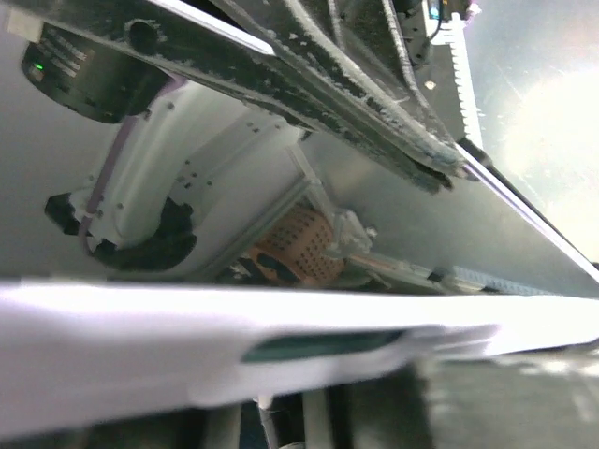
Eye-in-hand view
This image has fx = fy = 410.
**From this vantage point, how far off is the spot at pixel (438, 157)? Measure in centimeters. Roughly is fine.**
approximately 9 centimeters

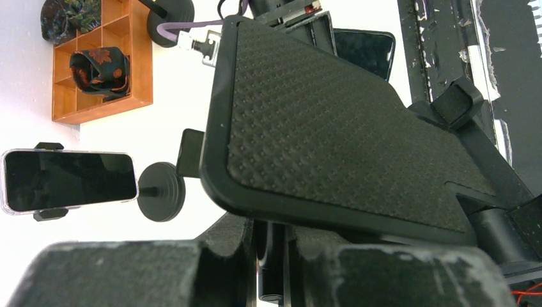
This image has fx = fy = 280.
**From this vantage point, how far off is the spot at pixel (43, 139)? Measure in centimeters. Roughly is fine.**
approximately 59 centimeters

